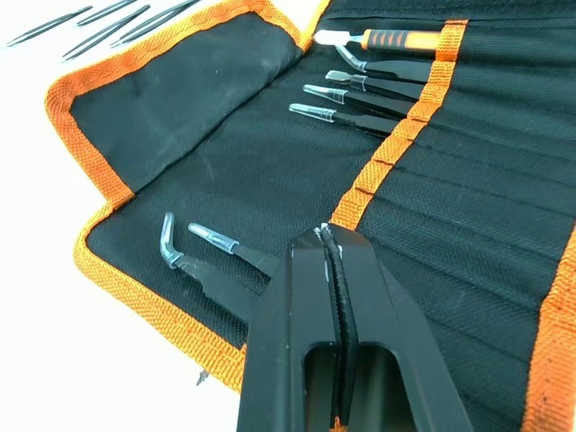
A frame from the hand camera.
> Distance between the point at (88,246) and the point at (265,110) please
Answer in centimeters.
approximately 10.3 cm
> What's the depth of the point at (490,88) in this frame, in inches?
approximately 6.0 in
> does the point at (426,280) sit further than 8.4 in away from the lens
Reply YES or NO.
NO
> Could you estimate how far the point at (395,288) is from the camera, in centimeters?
approximately 6.9 cm
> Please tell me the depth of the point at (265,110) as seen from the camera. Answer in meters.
approximately 0.181 m
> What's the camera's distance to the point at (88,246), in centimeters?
approximately 14.2 cm
